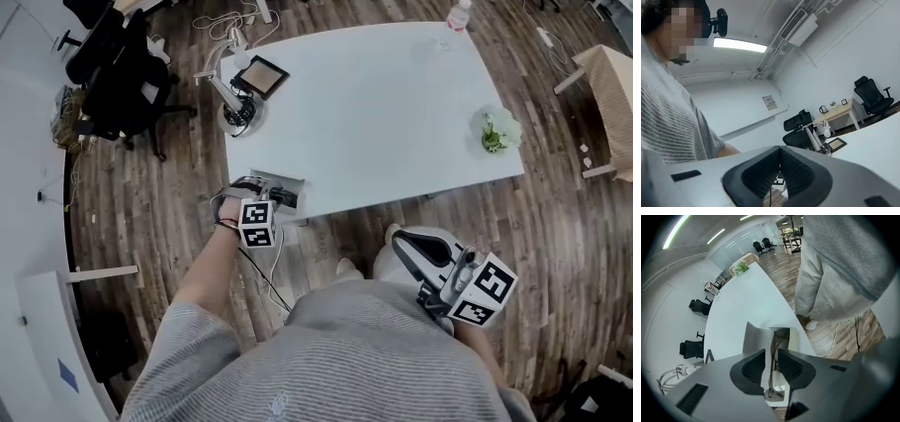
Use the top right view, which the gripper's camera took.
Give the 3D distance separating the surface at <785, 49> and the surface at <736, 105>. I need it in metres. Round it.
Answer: 2.54
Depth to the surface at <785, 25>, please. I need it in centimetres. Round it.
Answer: 185
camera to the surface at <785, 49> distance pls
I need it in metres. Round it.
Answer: 2.92
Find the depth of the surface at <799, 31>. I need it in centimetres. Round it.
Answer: 182
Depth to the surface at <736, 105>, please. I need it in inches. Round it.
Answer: 107
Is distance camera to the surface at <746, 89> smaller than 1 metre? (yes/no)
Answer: No.
